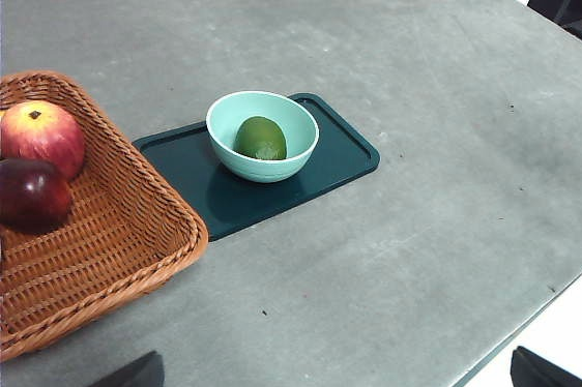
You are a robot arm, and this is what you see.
My fingers need to get to the red-orange fruit seen at (x=41, y=138). Left or right, up or down, forward or back, by how much each? In metres, please.
left: 0.263 m / up: 0.017 m / forward: 0.319 m
How far is the dark red fruit seen at (x=33, y=192) from the end of the gripper fingers? In metres, please.
approx. 0.375 m
In this picture, the teal bowl seen at (x=297, y=148) is left of the gripper or right?
left
How far off is the teal bowl seen at (x=297, y=148) from whoever took this picture? In metres, please.
approx. 0.540 m
